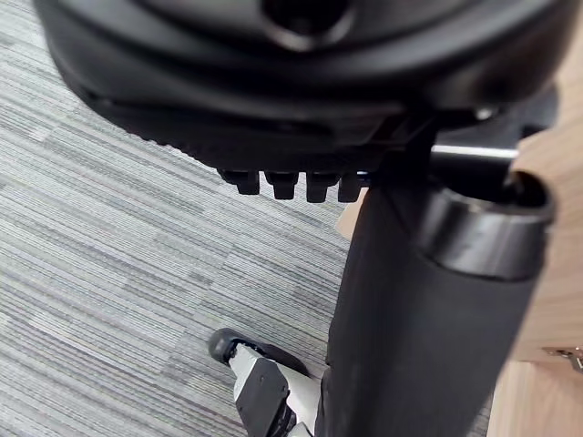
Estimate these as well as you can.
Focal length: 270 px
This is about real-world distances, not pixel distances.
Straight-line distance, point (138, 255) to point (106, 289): 0.081 meters.
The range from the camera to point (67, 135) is 0.596 meters.
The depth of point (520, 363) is 0.520 meters.
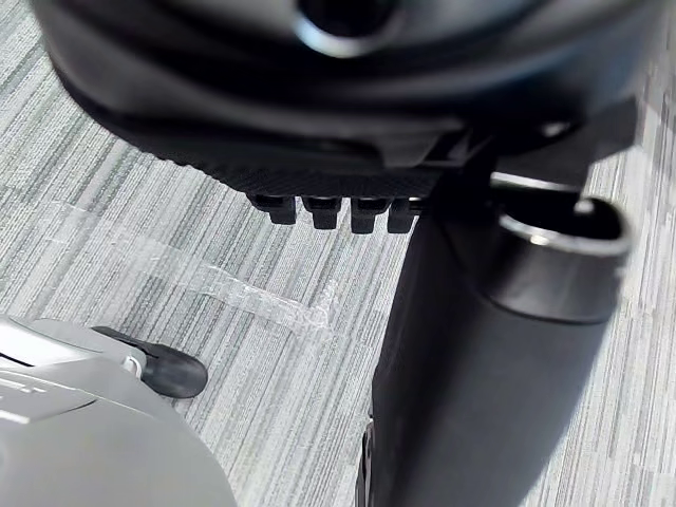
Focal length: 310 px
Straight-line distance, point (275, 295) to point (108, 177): 0.341 meters.
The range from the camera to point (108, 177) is 0.531 meters.
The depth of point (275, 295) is 0.601 meters.
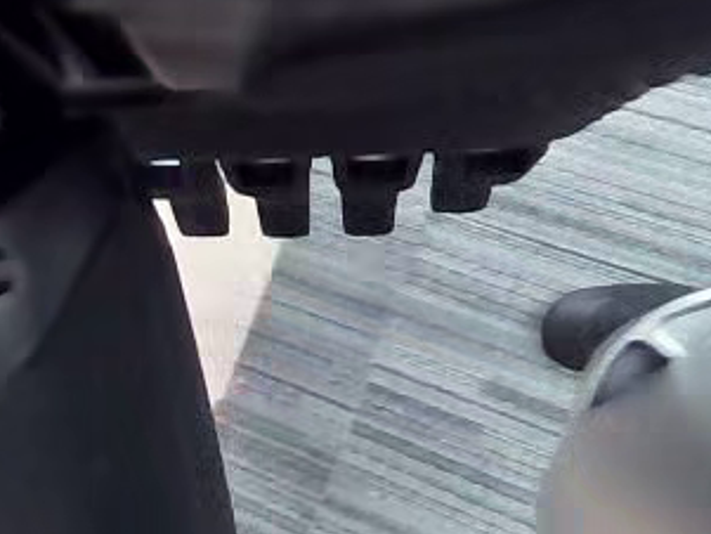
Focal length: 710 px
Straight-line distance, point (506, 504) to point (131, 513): 0.551 meters.
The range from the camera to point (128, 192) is 0.064 meters.
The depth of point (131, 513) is 0.062 meters.
